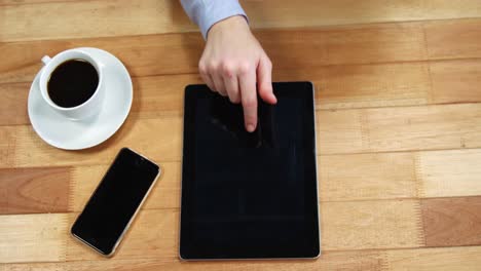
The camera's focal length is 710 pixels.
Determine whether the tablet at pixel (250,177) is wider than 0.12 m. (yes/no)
yes
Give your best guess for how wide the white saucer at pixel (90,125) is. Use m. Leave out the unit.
0.147
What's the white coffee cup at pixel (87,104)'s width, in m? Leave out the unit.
0.091
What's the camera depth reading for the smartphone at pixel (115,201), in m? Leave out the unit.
0.959
